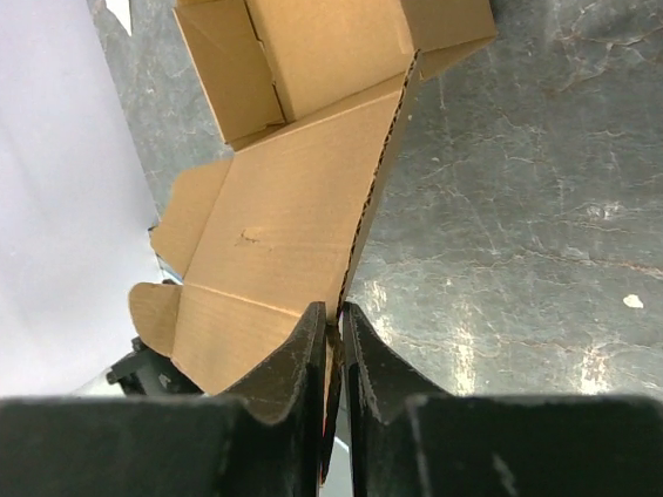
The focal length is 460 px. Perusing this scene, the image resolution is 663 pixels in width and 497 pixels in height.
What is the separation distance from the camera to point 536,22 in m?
0.175

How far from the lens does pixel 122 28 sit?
1.669 feet

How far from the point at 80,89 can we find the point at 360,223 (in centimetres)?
64.7

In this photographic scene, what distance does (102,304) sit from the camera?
2.456ft

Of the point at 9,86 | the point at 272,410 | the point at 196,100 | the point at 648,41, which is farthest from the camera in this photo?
the point at 9,86

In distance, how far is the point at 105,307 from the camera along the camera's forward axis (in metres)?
0.751

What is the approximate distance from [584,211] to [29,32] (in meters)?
0.691

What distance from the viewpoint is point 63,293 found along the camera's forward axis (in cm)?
70.6

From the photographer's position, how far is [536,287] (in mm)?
222

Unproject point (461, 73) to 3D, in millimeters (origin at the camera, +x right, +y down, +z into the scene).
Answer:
(60, -80, 209)

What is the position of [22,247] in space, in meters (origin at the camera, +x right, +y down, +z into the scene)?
(-0.440, -0.001, 0.655)

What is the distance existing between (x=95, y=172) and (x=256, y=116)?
19.10 inches

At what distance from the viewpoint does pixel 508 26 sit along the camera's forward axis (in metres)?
0.184

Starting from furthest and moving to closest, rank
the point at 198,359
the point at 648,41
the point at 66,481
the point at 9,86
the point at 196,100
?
the point at 9,86 > the point at 196,100 > the point at 198,359 > the point at 648,41 > the point at 66,481

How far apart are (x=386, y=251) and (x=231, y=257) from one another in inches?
4.26

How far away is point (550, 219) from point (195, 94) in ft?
1.144

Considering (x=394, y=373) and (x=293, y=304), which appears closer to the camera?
(x=394, y=373)

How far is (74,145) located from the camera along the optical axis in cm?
66.0

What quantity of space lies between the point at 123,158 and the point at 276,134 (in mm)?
529

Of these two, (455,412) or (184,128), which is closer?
(455,412)

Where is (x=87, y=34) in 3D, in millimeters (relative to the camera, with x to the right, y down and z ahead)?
(-333, -292, 630)

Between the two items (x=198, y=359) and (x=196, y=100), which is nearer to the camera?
(x=198, y=359)

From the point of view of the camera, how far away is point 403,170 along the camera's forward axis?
0.859ft
